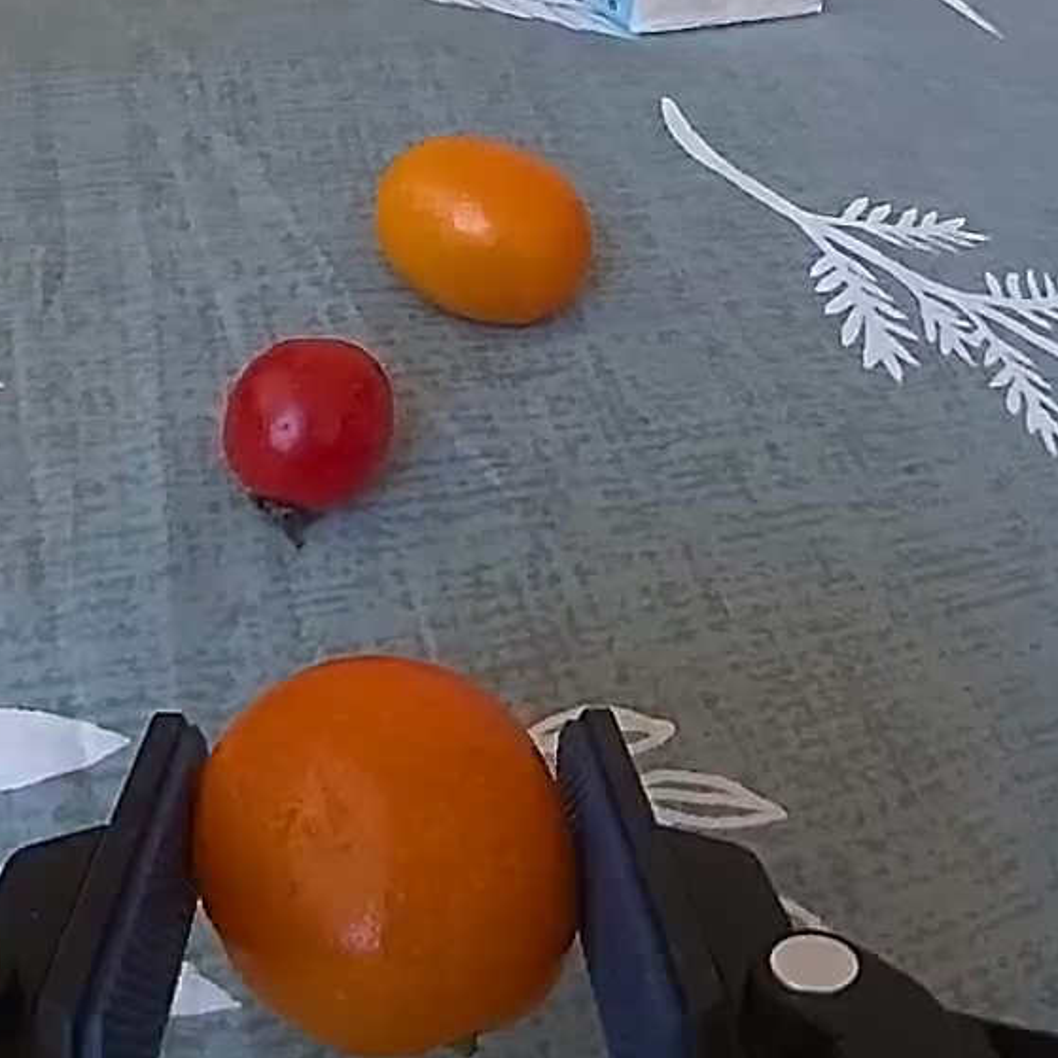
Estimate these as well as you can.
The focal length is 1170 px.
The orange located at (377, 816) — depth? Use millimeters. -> 99 mm.
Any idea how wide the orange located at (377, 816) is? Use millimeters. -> Close to 35 mm.
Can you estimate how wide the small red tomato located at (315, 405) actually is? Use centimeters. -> I'd say 2.7 cm.
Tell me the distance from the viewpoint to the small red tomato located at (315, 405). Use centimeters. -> Maybe 18.4 cm.
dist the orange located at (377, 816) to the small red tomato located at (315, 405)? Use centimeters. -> roughly 9.4 cm
